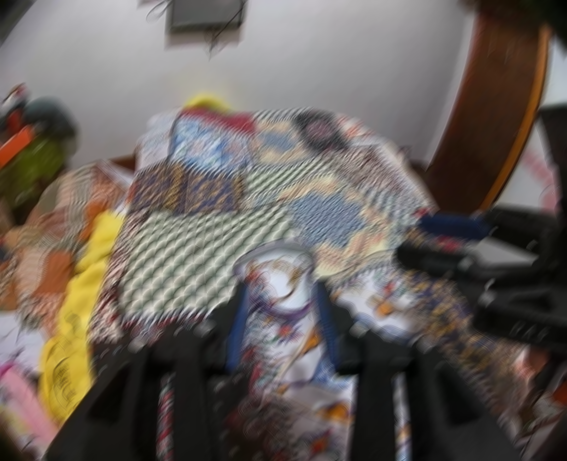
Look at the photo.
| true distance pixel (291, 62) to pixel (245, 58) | 274 mm. |
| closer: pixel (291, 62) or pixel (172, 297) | Pixel (172, 297). |
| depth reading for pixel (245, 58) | 983 mm. |
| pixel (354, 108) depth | 1379 mm. |
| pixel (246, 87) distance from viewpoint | 1118 mm. |
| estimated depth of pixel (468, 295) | 80 mm. |
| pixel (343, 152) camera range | 645 mm. |
